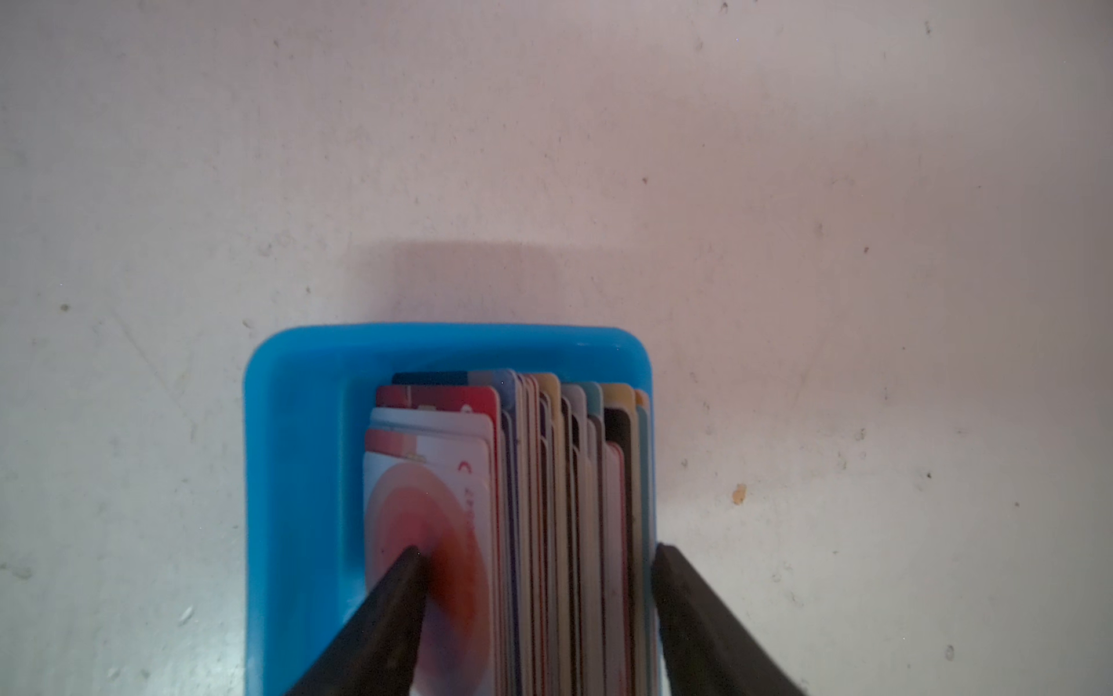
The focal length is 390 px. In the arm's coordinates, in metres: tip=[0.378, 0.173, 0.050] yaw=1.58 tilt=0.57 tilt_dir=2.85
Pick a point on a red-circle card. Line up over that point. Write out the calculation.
Red-circle card: pixel (433, 500)
Going straight down, the gripper lands at: (529, 569)
Error right in the picture ≈ -0.022 m
Error up in the picture ≈ 0.018 m
Picture right, in the arm's axes = (cos(yaw), sin(yaw)) = (cos(1.58), sin(1.58)) = (-0.009, 1.000)
Picture up, in the arm's axes = (-sin(yaw), cos(yaw)) = (-1.000, -0.009)
Move = error right · picture right + error up · picture up = -0.022 · (-0.009, 1.000) + 0.018 · (-1.000, -0.009) = (-0.018, -0.022) m
Goal = tip + move = (0.378, 0.173) + (-0.018, -0.022) = (0.360, 0.151) m
Distance to move = √((-0.018)² + (-0.022)²) = 0.028 m
Lined up to begin with (within 0.02 m)? 0.028 ≥ 0.02, so no
